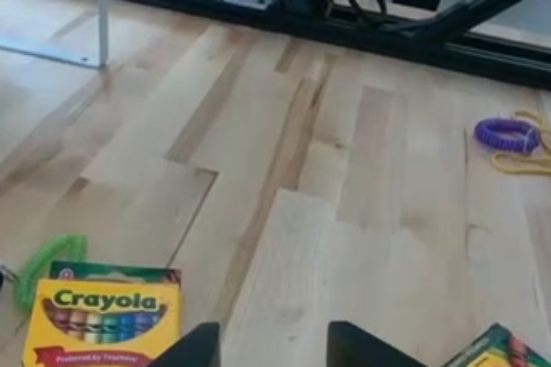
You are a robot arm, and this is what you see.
fingers to the crayon box near 87,339 forward along the gripper's axis - 12.7 centimetres
the crayon box near 87,339 lateral offset from jaws - 7.7 centimetres to the left
